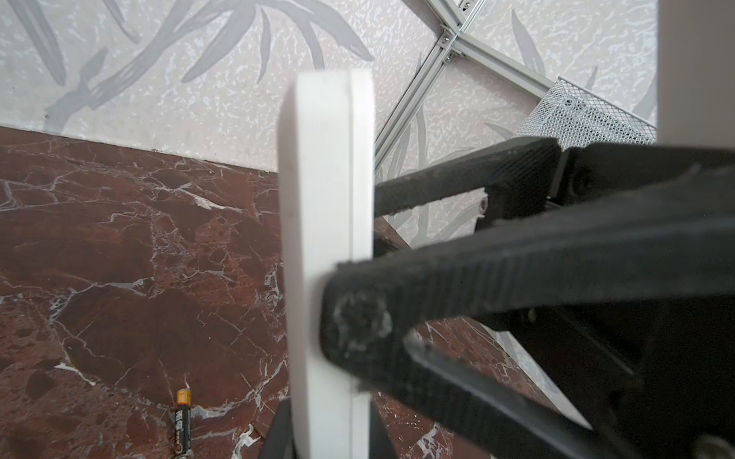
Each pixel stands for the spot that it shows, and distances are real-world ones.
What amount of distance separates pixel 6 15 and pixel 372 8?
48.5 centimetres

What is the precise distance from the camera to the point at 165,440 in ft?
0.657

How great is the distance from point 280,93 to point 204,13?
0.165m

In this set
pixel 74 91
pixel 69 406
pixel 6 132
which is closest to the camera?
pixel 69 406

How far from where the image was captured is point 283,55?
511 mm

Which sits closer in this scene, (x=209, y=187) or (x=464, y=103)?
(x=209, y=187)

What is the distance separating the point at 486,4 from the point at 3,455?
878 mm

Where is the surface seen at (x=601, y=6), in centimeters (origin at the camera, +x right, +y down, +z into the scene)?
(38.7, -34.9, 59.5)

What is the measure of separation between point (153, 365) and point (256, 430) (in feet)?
0.303

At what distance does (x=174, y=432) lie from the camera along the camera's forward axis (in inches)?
8.14

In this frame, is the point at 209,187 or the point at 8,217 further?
the point at 209,187

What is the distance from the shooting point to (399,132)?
2.601ft

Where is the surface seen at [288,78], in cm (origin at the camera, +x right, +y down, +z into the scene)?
(-13.6, -24.0, 54.1)

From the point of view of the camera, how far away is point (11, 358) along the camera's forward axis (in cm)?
17.9

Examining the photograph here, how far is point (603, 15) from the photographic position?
0.594 metres

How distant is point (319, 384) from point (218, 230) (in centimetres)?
36.9

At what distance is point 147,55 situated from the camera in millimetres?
385

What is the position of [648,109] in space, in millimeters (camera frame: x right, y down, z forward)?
(436, -176, 562)

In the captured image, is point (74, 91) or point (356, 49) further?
point (356, 49)

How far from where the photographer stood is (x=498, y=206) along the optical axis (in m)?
0.118

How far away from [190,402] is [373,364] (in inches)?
9.42

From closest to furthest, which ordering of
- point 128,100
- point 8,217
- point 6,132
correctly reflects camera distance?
point 8,217, point 6,132, point 128,100

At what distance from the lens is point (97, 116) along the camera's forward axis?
38.3cm
